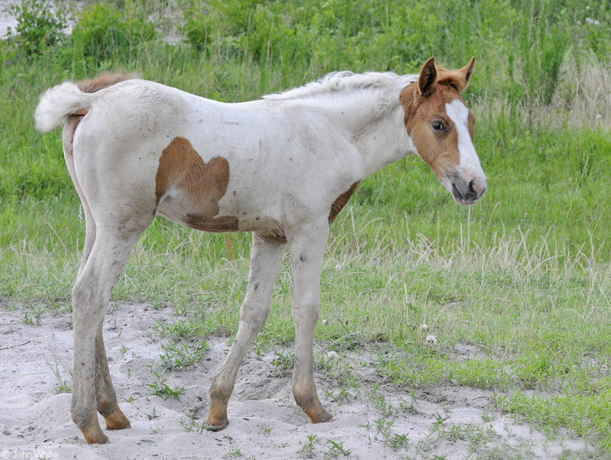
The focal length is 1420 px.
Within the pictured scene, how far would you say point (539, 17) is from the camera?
24.1 m

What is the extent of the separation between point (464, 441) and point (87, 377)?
6.84ft

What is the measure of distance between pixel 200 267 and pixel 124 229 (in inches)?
242

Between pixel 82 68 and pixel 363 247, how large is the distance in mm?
7247

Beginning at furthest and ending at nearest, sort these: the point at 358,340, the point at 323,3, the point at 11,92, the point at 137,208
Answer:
the point at 323,3 → the point at 11,92 → the point at 358,340 → the point at 137,208

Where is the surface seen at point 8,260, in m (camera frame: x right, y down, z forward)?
(-2.75, 0.28, 13.22)

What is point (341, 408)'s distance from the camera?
8719mm

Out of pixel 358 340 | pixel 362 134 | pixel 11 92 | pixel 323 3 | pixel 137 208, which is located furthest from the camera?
pixel 323 3

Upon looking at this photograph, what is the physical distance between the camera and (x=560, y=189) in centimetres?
1825

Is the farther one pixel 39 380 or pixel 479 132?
pixel 479 132

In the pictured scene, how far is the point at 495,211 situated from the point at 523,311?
5409mm

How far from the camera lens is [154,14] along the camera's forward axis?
2500 centimetres

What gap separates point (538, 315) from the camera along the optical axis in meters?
11.7

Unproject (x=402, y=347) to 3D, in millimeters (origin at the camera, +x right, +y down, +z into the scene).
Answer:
(688, 835, 10141)

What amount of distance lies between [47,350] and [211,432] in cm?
225

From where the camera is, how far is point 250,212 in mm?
7820

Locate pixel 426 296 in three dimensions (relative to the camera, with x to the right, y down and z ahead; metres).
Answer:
(1.04, 0.57, 12.26)

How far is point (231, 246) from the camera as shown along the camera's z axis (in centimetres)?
1433

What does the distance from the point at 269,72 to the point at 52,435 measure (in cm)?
1408

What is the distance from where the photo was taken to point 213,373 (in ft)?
31.3

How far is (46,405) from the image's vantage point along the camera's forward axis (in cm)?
820

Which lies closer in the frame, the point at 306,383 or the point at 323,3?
the point at 306,383
